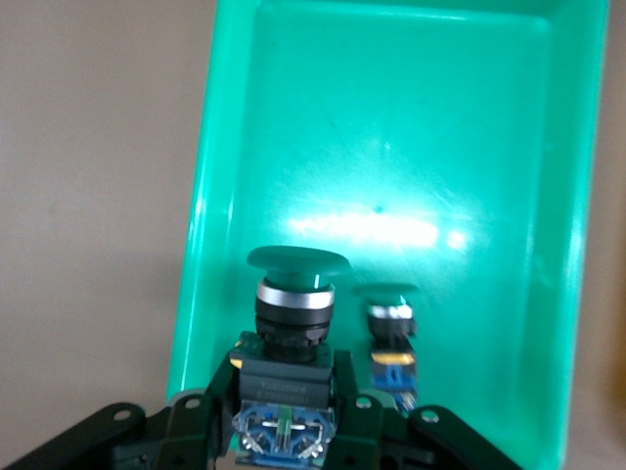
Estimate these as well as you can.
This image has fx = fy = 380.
Does pixel column 54, row 219 lie beyond 500 mm of the camera? Answer yes or no.
no
Does the camera see pixel column 267, row 336 at a greater distance than pixel column 65, row 163? Answer yes or no.
no
What's the camera depth reading for pixel column 133, row 49? Tell me briefly.
Looking through the camera, pixel column 133, row 49 is about 285 mm away.
How far does pixel column 278, row 160 lie from the point of view of this shot? Tell me briefly.
The range from the camera to pixel column 278, row 160 is 272 mm.
depth from camera for pixel column 430, row 365
Tell me briefly.
From the lens, pixel column 430, row 365 is about 260 mm away.
How far apart are pixel column 278, row 160 and pixel column 54, row 219 in real space, point to point? Tell me briefly.
Between pixel column 278, row 160 and pixel column 54, row 219, the distance is 177 mm.
What is the depth value of pixel column 47, row 155? Tell me briefly.
The range from the camera to pixel column 47, row 155 is 287 mm.
